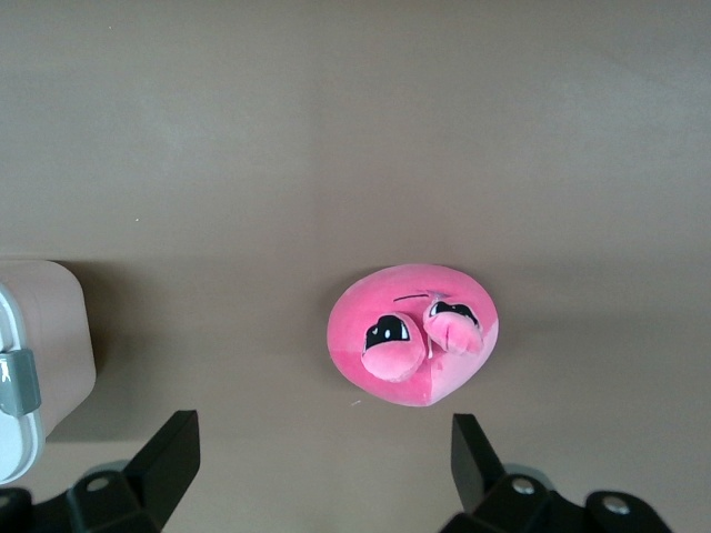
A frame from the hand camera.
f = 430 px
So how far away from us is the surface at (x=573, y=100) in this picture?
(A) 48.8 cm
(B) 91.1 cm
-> (A) 48.8 cm
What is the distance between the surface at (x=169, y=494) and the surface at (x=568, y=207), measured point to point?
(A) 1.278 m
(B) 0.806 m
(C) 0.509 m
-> (C) 0.509 m
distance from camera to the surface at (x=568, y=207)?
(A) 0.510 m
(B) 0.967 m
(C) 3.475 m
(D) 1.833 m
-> (A) 0.510 m
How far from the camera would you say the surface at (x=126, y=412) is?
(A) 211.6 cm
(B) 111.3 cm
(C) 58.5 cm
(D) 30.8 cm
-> (C) 58.5 cm
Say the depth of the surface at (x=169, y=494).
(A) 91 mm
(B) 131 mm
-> (B) 131 mm
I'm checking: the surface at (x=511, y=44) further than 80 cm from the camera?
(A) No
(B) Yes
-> (A) No
